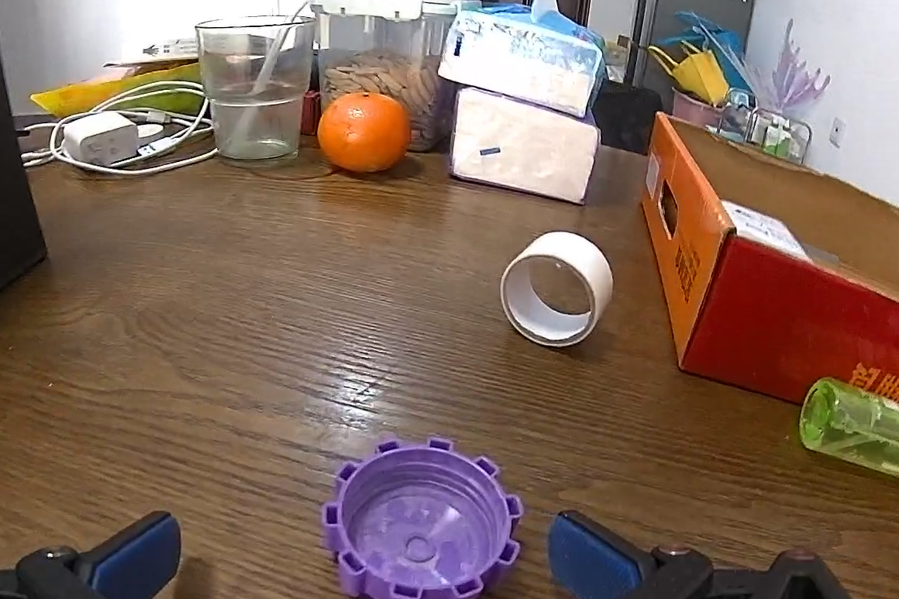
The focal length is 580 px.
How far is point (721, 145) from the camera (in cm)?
34.6
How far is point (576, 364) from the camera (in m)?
0.235
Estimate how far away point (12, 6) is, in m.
2.550
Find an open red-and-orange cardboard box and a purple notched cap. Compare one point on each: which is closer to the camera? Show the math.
Open red-and-orange cardboard box: at (780, 314), depth ≈ 19.7 cm
Purple notched cap: at (421, 549), depth ≈ 15.4 cm
Depths: 15.4 < 19.7
Closer to the camera: purple notched cap
